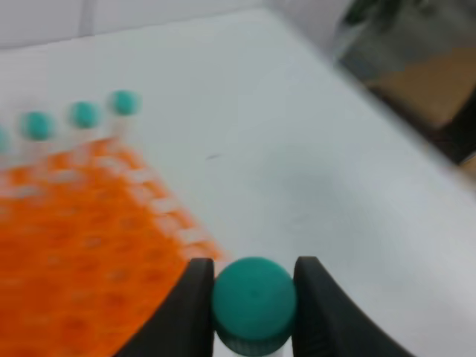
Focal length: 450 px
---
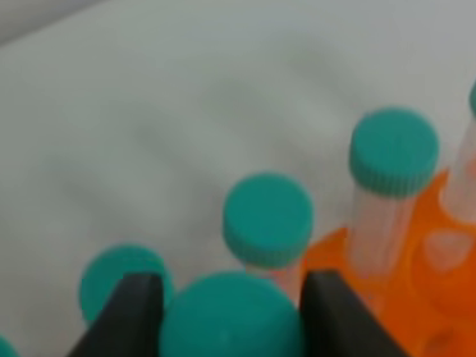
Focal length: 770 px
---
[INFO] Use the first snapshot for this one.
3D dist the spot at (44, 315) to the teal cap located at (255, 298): 29 centimetres
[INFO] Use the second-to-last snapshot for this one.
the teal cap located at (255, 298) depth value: 10 centimetres
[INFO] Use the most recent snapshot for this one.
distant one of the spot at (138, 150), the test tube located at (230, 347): The spot at (138, 150)
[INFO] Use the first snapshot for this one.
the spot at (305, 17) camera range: 105 centimetres
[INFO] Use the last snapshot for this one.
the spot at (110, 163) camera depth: 33 centimetres
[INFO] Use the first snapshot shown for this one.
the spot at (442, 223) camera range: 62 centimetres
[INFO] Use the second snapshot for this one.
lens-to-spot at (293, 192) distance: 18 centimetres
